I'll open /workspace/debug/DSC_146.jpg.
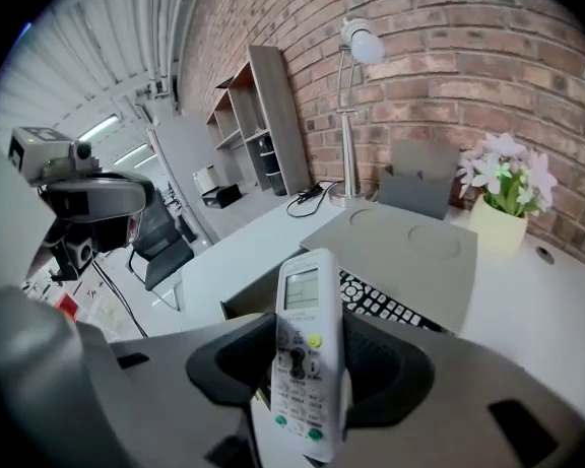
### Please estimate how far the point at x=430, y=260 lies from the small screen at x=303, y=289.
17.5 centimeters.

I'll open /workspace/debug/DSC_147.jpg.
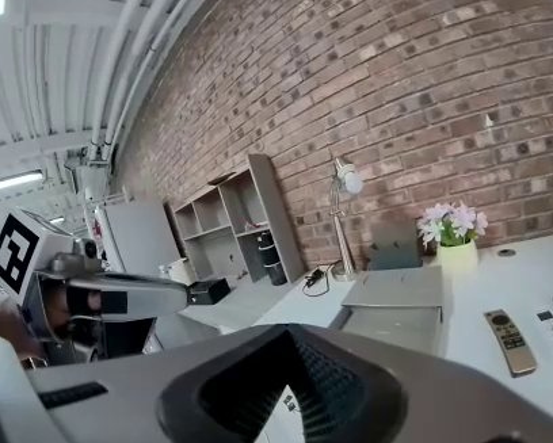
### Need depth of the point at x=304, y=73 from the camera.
74.5 centimeters.

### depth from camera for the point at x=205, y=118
120.0 centimeters.

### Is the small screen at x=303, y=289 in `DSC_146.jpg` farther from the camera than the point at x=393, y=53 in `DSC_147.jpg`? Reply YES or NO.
NO.

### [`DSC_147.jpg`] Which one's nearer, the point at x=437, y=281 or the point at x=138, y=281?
The point at x=138, y=281.

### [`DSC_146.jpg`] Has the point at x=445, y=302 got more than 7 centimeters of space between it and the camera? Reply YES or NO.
YES.

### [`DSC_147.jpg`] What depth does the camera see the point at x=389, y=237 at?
64.9 centimeters.

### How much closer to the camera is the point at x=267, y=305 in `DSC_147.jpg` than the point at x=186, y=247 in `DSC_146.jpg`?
44.2 centimeters.

